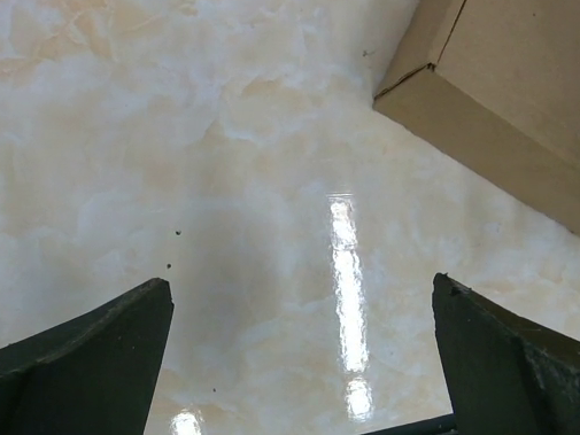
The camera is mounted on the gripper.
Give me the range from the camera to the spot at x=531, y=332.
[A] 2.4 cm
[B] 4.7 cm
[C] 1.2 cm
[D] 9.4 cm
[D]
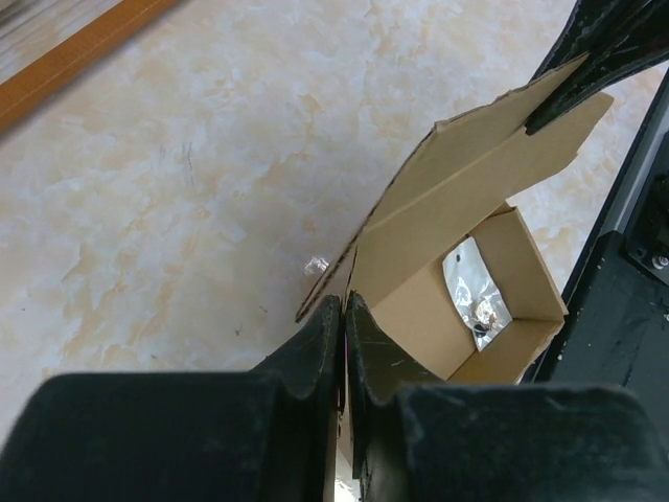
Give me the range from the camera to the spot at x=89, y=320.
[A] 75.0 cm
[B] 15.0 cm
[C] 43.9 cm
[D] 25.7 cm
[D]
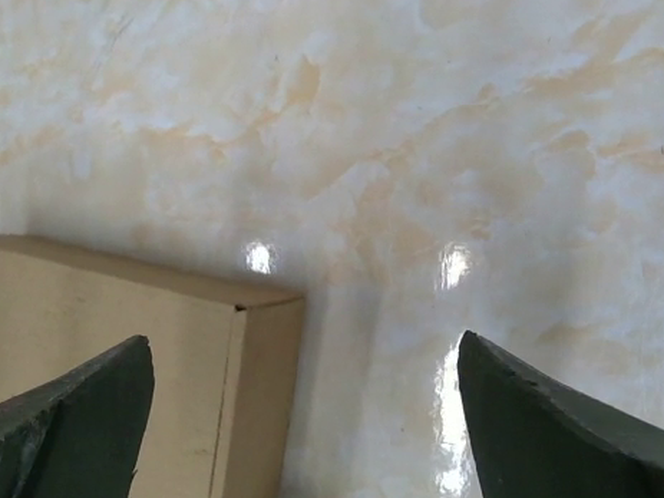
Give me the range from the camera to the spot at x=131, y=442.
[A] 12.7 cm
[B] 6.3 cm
[A]
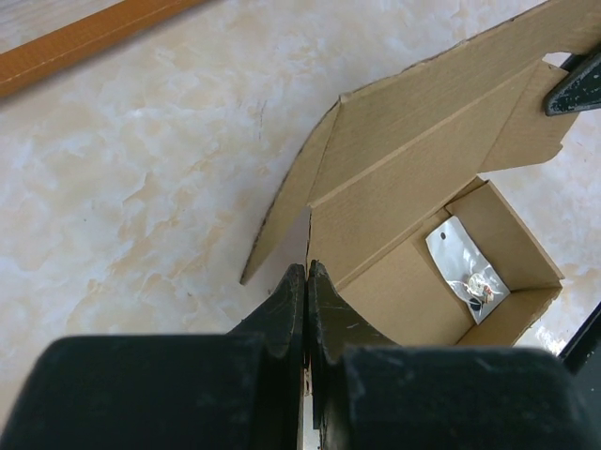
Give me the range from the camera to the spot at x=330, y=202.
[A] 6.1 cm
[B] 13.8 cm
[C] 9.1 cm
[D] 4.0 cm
[B]
